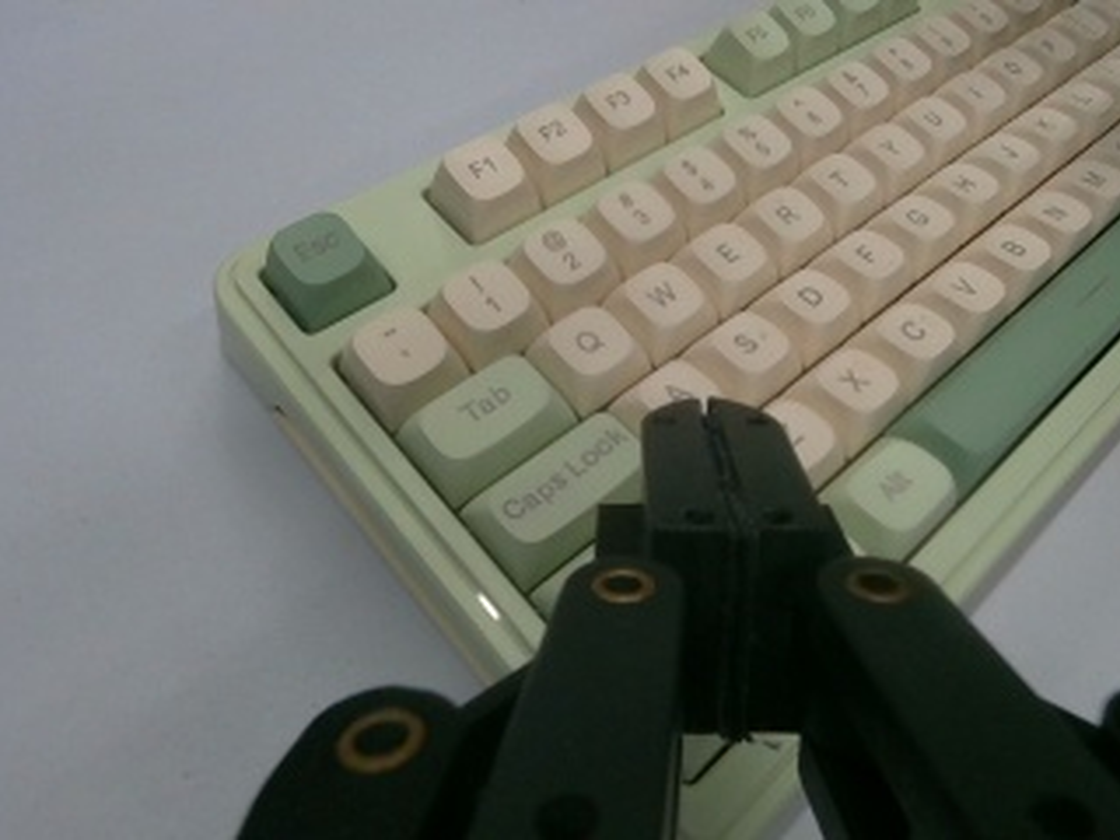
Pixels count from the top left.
In the picture, would the green Esc key be moved right or left to get to the green space bar?
[A] right
[B] left
=> [A]
For a robot that picked up the green Esc key, which way would it carry it to reach the keyboard seen at (897,218), left or right in the frame?
[A] right
[B] left
=> [A]
Relative to the green space bar, is the keyboard seen at (897,218) up or down in the image?
[A] down
[B] up
=> [B]
Estimate the width of the green Esc key: is it below 4 centimeters?
[A] No
[B] Yes
=> [B]
